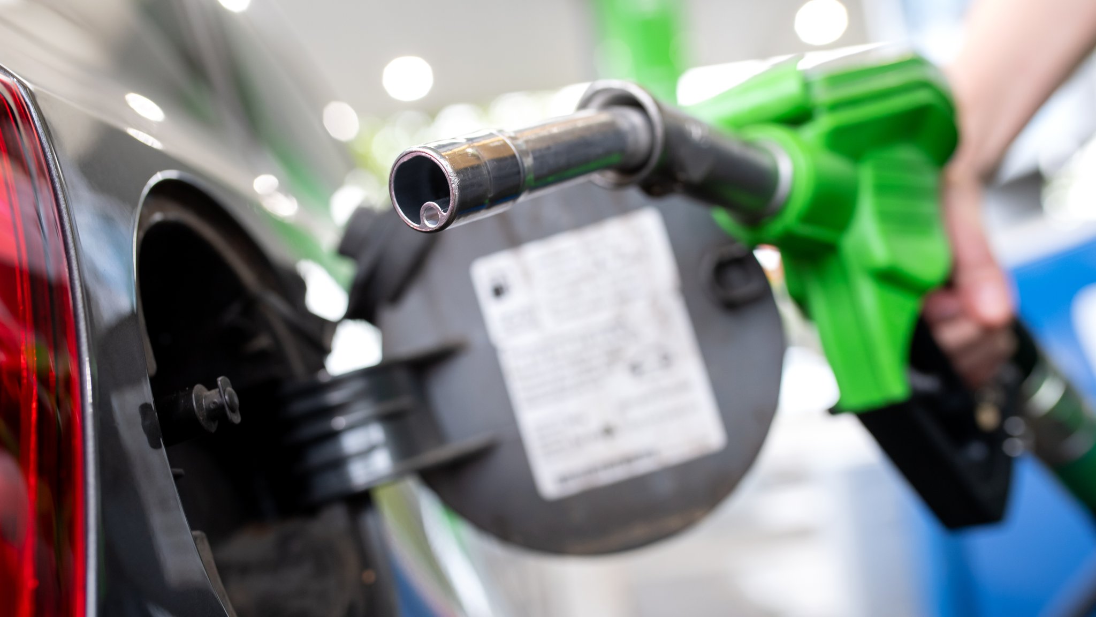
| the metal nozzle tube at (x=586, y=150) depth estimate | 35 centimeters |
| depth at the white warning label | 48 centimeters |
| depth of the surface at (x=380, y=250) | 47 centimeters |
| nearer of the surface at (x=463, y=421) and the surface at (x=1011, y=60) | The surface at (x=463, y=421) |
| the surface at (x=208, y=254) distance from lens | 43 centimeters |
